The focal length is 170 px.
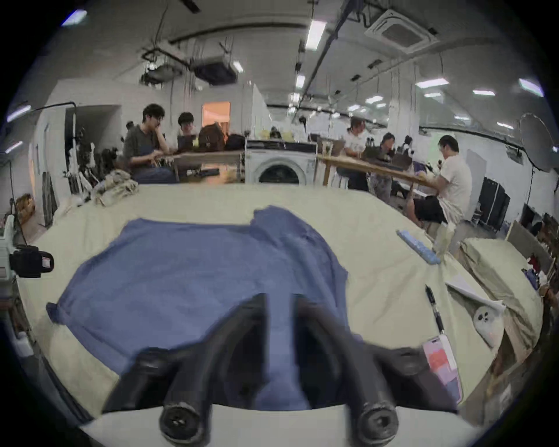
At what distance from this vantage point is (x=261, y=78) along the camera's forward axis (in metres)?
5.17

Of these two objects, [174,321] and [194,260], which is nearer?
[174,321]

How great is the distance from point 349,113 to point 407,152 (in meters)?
4.83

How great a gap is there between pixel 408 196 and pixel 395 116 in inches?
187.52

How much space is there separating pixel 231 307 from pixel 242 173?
154.7 centimetres

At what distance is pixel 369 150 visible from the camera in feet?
4.85

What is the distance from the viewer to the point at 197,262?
33.3cm

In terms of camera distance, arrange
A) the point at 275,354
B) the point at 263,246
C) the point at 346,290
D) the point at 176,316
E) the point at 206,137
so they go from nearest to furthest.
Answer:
the point at 275,354 < the point at 176,316 < the point at 346,290 < the point at 263,246 < the point at 206,137

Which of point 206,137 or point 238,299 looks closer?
point 238,299

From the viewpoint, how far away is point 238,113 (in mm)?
4983

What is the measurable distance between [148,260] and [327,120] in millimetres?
8241

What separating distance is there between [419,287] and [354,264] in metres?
0.18

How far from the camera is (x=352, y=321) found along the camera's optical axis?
0.758 feet

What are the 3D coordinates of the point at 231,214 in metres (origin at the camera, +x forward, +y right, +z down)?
(0.559, -0.165, -0.032)

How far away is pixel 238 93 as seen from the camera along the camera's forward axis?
4.63m

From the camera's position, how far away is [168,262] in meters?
0.32

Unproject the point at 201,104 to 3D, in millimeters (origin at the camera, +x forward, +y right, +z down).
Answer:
(4694, -2894, -4458)

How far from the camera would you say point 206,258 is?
1.147 ft

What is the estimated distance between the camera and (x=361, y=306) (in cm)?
25.8

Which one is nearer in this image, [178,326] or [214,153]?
[178,326]

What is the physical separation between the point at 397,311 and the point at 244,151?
1430 millimetres

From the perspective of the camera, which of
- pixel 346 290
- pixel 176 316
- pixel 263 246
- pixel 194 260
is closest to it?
pixel 176 316

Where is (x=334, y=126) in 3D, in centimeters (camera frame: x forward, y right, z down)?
(656.5, 255.1, -450.7)
